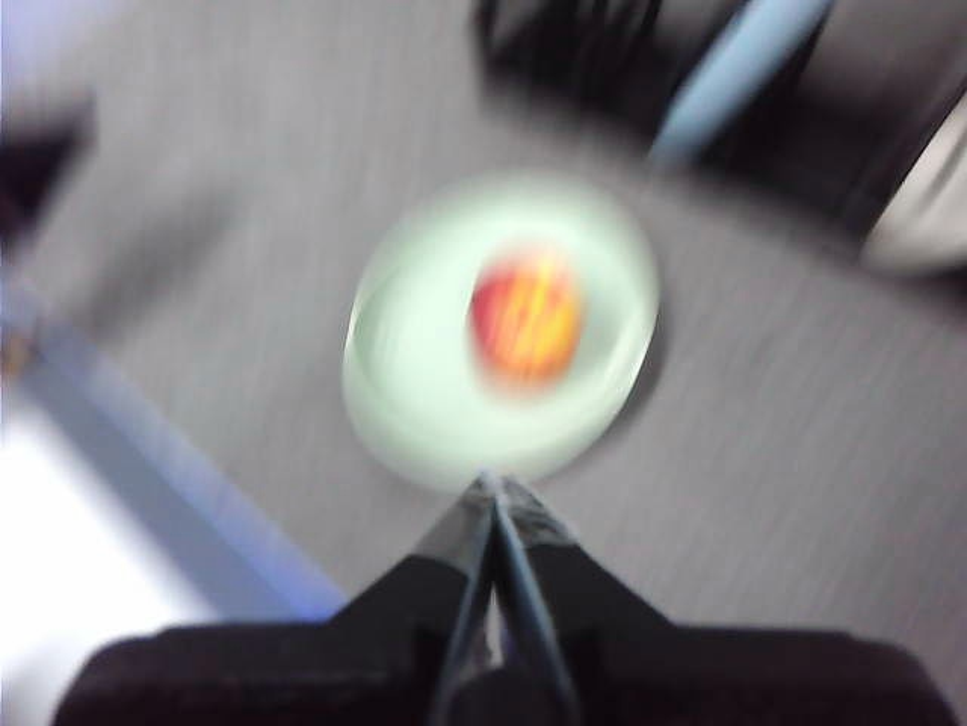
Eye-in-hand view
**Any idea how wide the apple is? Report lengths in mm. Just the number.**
65

